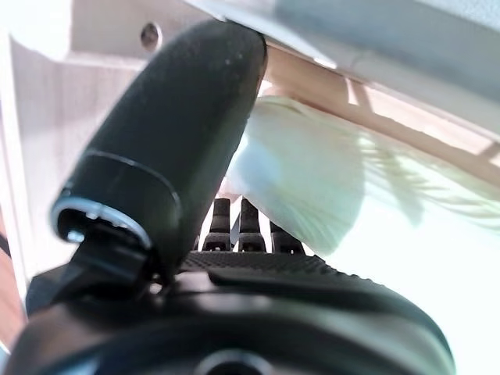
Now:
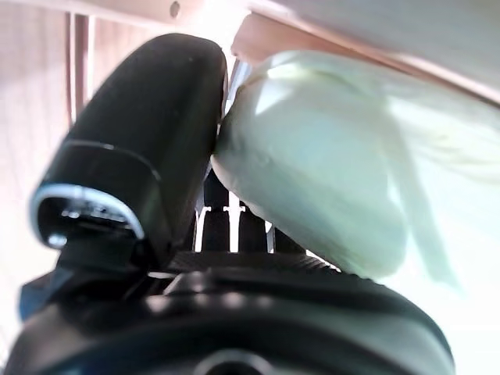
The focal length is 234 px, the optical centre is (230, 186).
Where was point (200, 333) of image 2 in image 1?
on the gripper
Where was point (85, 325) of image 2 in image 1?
on the gripper
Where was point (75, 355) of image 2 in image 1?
on the gripper
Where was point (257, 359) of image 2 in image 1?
moved
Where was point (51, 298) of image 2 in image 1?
on the gripper
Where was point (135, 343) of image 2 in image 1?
on the gripper
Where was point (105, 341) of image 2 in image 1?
on the gripper
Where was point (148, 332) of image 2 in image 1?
on the gripper
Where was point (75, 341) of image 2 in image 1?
on the gripper
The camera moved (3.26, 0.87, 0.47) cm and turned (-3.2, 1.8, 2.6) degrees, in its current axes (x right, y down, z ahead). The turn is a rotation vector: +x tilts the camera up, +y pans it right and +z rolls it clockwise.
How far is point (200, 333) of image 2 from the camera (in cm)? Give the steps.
Same point in image 1: it moves with the camera, so can't triangulate
Estimated depth ≈ 4.3 cm
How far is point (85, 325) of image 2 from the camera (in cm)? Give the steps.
Same point in image 1: it moves with the camera, so can't triangulate
Estimated depth ≈ 4.3 cm
